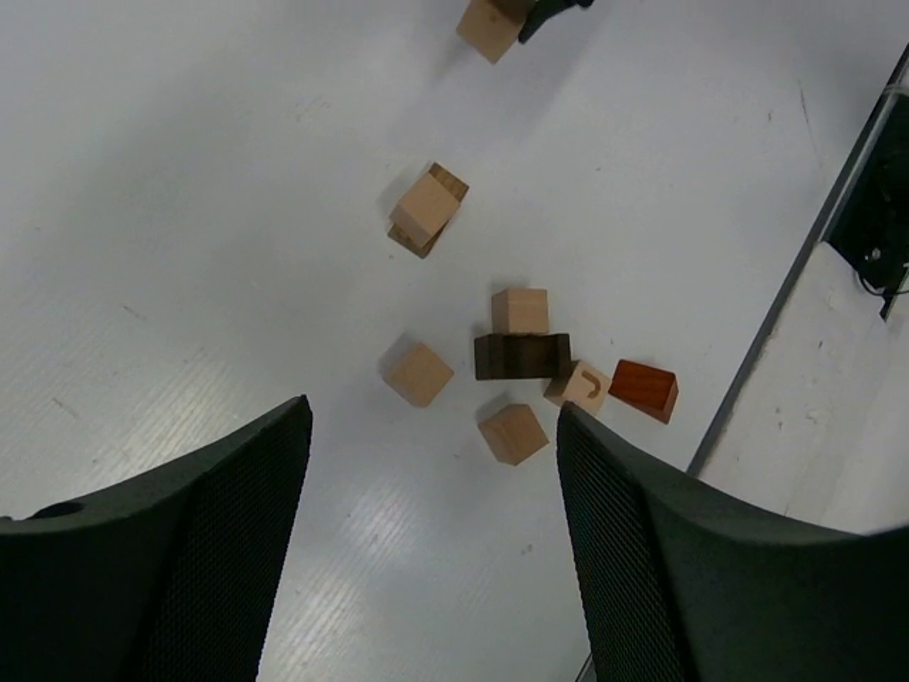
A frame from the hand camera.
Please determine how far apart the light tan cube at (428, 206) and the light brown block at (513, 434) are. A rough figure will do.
about 6 inches
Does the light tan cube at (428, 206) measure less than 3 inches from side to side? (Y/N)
Y
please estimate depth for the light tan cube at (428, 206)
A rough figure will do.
about 14 inches
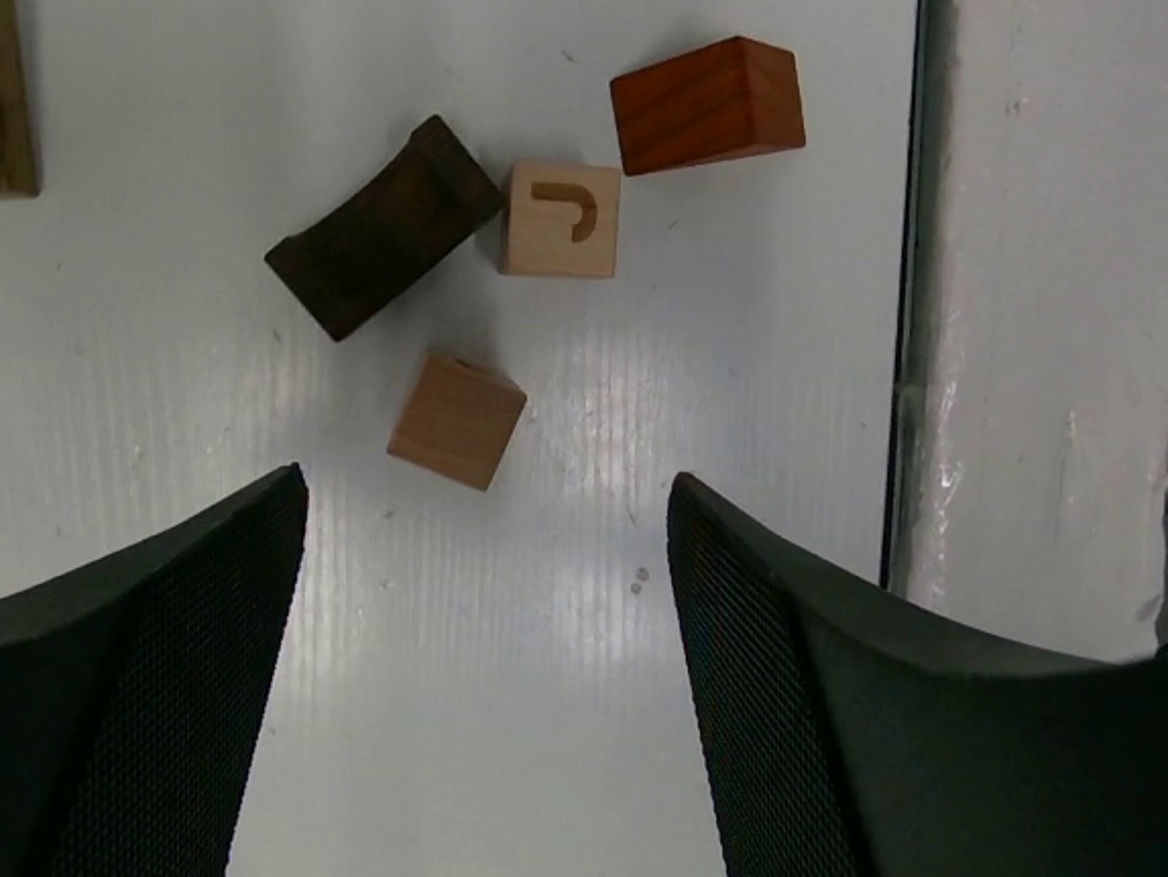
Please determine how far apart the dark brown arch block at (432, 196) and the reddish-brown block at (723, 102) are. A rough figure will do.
about 3 inches
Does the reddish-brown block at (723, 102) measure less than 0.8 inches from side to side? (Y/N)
N
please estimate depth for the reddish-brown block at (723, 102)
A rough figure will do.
about 9 inches
